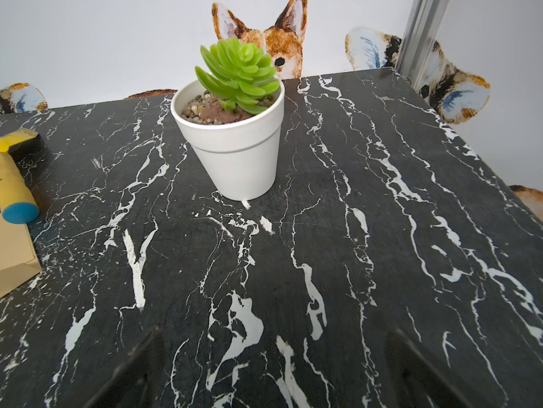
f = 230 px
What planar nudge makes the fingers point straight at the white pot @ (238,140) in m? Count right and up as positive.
-0.029, 0.053
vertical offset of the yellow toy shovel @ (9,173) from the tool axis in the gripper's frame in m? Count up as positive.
0.011
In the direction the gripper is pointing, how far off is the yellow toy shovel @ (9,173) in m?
0.161
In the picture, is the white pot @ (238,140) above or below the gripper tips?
above
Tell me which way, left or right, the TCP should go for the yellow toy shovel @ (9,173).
left
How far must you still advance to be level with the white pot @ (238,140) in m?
0.108
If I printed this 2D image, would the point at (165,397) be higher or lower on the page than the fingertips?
lower
